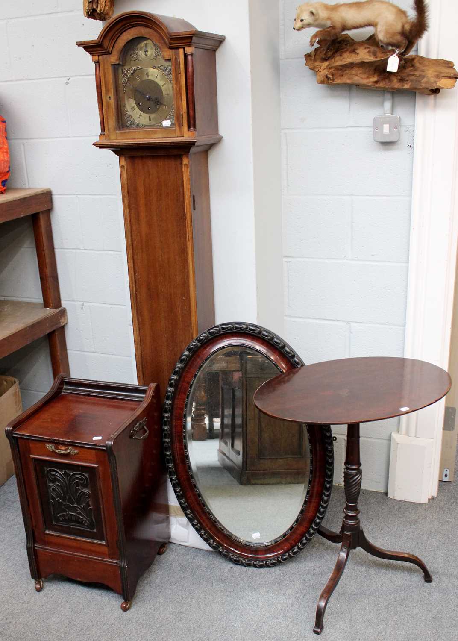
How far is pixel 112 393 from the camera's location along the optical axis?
209 centimetres

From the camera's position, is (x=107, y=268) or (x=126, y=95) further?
(x=107, y=268)

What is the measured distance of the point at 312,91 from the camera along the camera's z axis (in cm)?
210

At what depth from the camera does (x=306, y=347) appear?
2.38 m

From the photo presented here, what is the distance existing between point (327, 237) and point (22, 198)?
45.0 inches

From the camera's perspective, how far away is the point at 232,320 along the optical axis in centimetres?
217

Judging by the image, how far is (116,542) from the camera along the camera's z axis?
74.5 inches

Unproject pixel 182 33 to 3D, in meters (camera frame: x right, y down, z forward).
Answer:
(-0.12, -0.76, 1.69)

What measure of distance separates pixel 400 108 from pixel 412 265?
0.50m

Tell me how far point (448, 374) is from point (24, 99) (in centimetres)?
184

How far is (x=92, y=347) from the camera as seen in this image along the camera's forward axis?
2666 millimetres

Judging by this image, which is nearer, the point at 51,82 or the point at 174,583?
the point at 174,583

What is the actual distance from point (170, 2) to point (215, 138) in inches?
17.3

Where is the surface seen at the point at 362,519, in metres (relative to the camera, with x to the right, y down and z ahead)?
(0.48, 0.71, 2.26)

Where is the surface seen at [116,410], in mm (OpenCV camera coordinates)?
(-356, 285, 2020)

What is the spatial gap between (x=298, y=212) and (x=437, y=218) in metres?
0.47

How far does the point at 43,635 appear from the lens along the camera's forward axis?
1.84 metres

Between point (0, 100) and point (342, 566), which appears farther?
point (0, 100)

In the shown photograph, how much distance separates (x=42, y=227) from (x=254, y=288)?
0.96 m

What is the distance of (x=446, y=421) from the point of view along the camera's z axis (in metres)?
2.41

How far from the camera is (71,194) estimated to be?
8.17 ft
